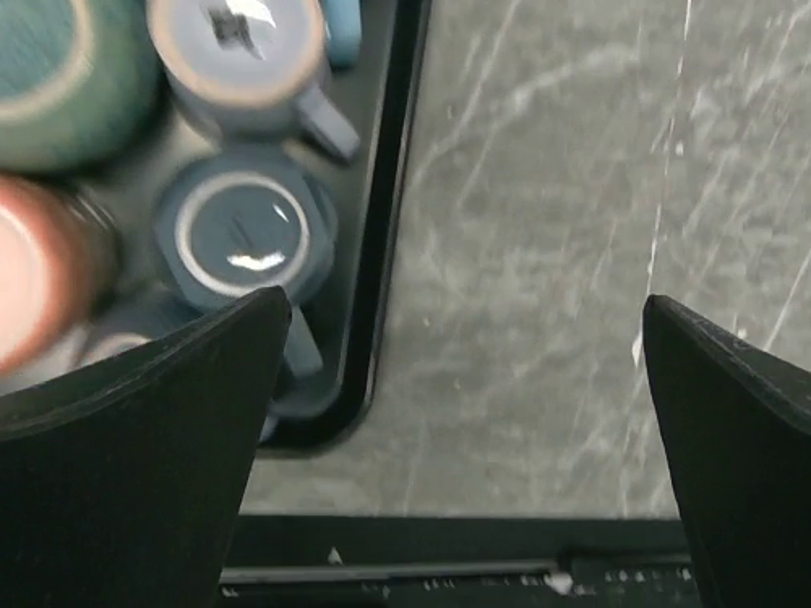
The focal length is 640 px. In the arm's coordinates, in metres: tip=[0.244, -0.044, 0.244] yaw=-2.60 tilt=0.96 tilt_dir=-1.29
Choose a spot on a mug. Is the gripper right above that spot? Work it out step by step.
Mug: pixel (236, 18)
Going straight down, the gripper lands at: (340, 268)
Offset right in the image ≈ -0.056 m
Offset up in the image ≈ 0.105 m
Image right, in the arm's axes = (cos(yaw), sin(yaw)) = (cos(-2.60), sin(-2.60)) = (-0.857, -0.516)
Image up, in the arm's axes = (-sin(yaw), cos(yaw)) = (0.516, -0.857)
Move = offset right × image right + offset up × image up = -0.056 × (-0.857, -0.516) + 0.105 × (0.516, -0.857) = (0.102, -0.061) m
Target = tip + move = (0.244, -0.044) + (0.102, -0.061) = (0.346, -0.105) m
Distance to move = √(0.102² + (-0.061)²) = 0.119 m
Lined up (within 0.02 m)? 0.119 ≥ 0.02, so no
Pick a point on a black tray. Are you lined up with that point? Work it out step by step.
Black tray: pixel (377, 93)
Going straight down, the gripper lands at: (340, 268)
Offset right in the image ≈ 0.019 m
Offset up in the image ≈ 0.101 m
Image right, in the arm's axes = (cos(yaw), sin(yaw)) = (cos(-2.60), sin(-2.60)) = (-0.857, -0.516)
Image up, in the arm's axes = (-sin(yaw), cos(yaw)) = (0.516, -0.857)
Move = offset right × image right + offset up × image up = 0.019 × (-0.857, -0.516) + 0.101 × (0.516, -0.857) = (0.036, -0.096) m
Target = tip + move = (0.244, -0.044) + (0.036, -0.096) = (0.280, -0.140) m
Distance to move = √(0.036² + (-0.096)²) = 0.103 m
Lined up (within 0.02 m)? 0.103 ≥ 0.02, so no
